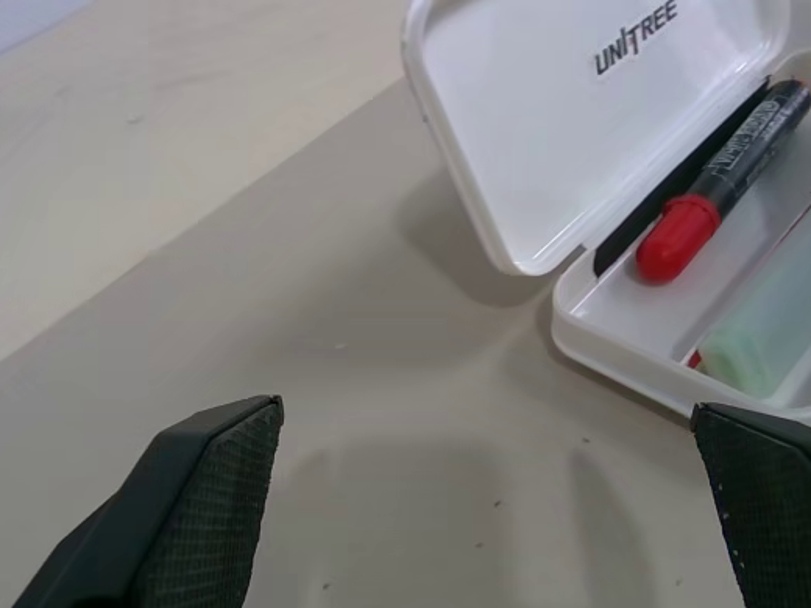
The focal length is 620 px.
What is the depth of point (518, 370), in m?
0.194
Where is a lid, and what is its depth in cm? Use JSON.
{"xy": [563, 108], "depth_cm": 18.9}
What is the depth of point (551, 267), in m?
0.186
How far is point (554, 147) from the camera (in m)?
0.189
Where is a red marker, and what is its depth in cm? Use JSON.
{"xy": [691, 217], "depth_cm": 20.2}
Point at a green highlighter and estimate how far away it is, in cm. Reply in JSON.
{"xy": [810, 273], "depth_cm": 18.4}
